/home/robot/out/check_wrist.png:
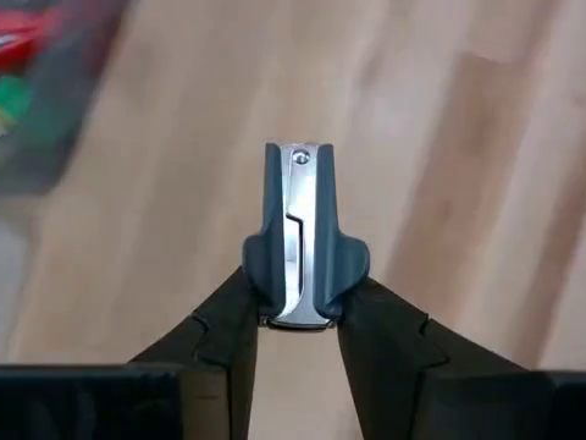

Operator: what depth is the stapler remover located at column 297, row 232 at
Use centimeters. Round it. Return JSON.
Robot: {"result_cm": 9}
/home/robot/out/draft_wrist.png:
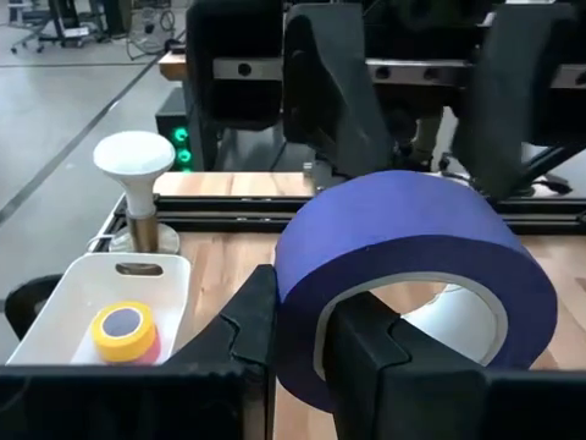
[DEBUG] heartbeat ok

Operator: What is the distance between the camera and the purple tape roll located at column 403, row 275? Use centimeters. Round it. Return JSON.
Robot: {"result_cm": 9}
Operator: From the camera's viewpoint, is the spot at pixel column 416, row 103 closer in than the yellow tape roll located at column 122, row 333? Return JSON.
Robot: {"result": true}
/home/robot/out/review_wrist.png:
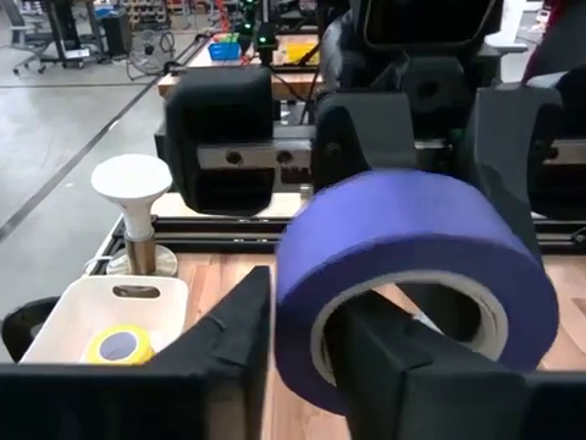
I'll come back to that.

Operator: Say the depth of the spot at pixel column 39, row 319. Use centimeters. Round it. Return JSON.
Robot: {"result_cm": 46}
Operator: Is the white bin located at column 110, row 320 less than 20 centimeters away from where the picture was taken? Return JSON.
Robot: {"result": false}
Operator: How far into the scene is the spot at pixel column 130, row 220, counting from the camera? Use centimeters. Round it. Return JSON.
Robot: {"result_cm": 49}
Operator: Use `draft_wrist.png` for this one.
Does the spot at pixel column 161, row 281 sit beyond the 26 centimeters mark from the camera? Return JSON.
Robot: {"result": true}
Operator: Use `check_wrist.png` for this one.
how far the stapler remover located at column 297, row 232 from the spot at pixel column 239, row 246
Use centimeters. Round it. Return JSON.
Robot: {"result_cm": 13}
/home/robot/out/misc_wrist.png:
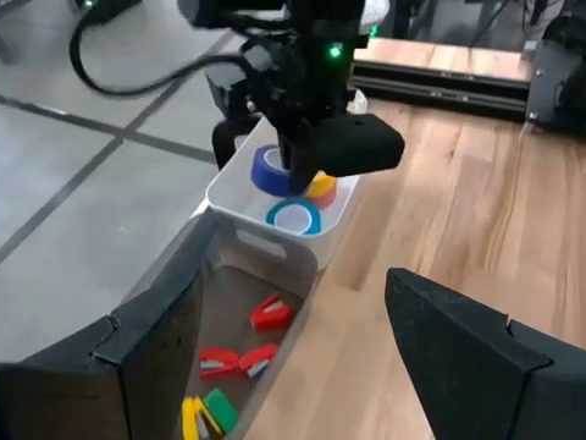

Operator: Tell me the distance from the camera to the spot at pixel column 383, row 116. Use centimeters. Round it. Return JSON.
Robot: {"result_cm": 61}
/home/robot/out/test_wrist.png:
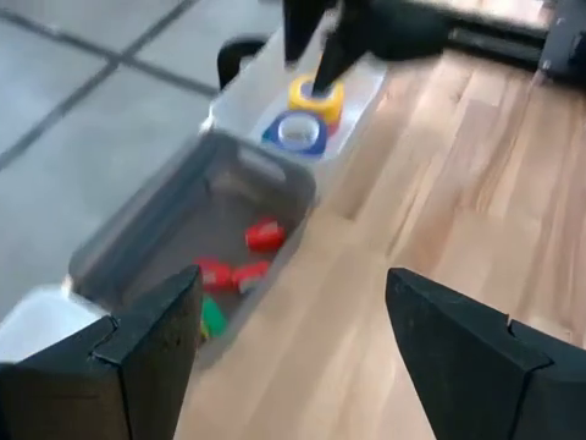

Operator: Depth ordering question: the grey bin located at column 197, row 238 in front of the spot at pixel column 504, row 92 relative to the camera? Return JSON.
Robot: {"result": true}
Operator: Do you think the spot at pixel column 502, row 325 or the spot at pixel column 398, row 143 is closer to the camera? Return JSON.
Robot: {"result": "spot at pixel column 502, row 325"}
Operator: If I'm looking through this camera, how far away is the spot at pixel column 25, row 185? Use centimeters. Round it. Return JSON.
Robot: {"result_cm": 158}
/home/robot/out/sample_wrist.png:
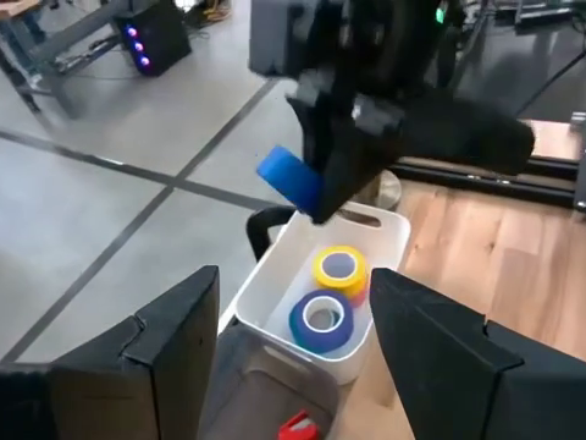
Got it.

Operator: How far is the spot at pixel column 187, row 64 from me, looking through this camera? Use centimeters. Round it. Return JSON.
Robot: {"result_cm": 353}
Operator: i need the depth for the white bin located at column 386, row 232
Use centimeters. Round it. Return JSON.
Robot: {"result_cm": 50}
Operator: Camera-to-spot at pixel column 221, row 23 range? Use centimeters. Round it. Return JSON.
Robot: {"result_cm": 411}
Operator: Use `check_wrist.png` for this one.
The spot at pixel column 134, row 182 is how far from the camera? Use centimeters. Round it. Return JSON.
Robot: {"result_cm": 22}
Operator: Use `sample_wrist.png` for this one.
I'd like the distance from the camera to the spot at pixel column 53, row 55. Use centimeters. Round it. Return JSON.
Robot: {"result_cm": 309}
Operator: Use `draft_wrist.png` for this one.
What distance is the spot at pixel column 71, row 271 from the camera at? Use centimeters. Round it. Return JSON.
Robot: {"result_cm": 43}
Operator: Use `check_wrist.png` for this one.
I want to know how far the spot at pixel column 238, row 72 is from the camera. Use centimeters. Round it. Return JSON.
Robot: {"result_cm": 22}
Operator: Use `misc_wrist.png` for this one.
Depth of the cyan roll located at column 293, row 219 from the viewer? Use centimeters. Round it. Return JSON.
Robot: {"result_cm": 46}
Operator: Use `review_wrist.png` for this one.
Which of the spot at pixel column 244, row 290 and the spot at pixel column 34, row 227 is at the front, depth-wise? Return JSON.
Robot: {"result": "spot at pixel column 244, row 290"}
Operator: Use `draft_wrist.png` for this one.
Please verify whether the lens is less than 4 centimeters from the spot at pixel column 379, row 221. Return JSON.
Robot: {"result": false}
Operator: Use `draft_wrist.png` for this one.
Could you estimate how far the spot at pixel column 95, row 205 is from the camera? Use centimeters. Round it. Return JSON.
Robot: {"result_cm": 229}
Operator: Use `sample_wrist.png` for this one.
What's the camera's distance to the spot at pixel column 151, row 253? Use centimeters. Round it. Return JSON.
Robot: {"result_cm": 191}
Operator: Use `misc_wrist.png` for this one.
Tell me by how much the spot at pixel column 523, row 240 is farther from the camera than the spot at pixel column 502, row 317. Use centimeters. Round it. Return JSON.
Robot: {"result_cm": 38}
